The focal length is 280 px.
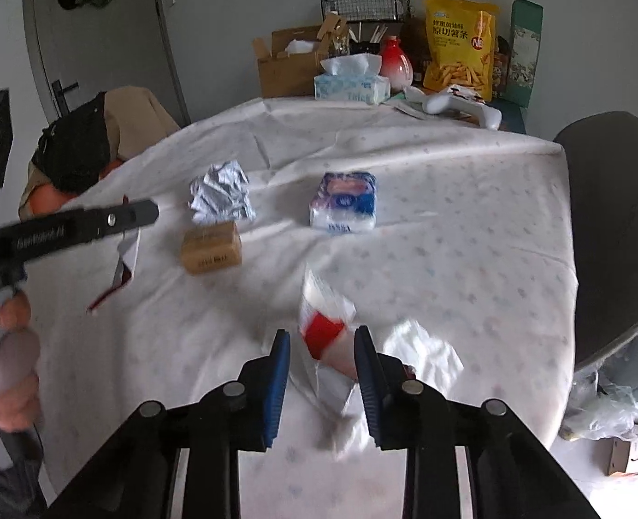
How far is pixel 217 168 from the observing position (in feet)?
0.73

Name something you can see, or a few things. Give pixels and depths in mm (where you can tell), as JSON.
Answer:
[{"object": "white controller", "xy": [463, 106], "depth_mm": 407}, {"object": "clothes-draped chair", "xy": [90, 145], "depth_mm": 502}, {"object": "red-and-white plastic wrapper", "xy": [326, 325], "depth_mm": 147}, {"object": "grey chair", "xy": [629, 233]}, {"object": "crumpled printed paper", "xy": [221, 193], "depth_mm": 233}, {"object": "yellow snack bag", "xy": [458, 46], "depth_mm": 485}]

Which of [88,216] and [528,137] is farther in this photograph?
[528,137]

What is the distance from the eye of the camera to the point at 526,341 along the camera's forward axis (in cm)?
15.1

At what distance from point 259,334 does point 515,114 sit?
2.417 ft

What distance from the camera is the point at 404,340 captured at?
148 mm

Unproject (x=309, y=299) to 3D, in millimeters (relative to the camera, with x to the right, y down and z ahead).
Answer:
(-5, 22, 156)

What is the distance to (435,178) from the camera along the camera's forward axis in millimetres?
293

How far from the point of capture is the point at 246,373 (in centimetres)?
8.7

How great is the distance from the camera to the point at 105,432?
0.413 ft

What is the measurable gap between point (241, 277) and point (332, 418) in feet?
0.42

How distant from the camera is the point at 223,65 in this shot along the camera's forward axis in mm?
1165

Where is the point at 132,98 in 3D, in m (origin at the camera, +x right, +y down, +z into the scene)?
(-0.484, -0.422, 0.531)

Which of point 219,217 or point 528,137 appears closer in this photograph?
point 219,217

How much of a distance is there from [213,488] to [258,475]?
0.334ft

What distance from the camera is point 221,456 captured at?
0.167 ft

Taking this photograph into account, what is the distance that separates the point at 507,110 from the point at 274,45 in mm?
610

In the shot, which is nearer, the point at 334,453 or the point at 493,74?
the point at 334,453
